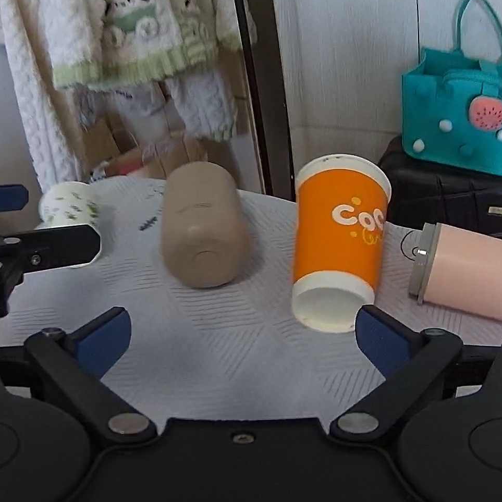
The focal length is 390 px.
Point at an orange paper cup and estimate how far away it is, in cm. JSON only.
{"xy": [342, 193], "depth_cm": 29.9}
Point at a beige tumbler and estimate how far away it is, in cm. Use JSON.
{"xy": [204, 223], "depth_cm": 30.2}
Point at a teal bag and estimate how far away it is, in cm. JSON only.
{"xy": [476, 115], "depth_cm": 60.1}
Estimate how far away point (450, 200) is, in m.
0.723
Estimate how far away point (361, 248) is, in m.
0.266
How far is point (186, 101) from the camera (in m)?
1.078
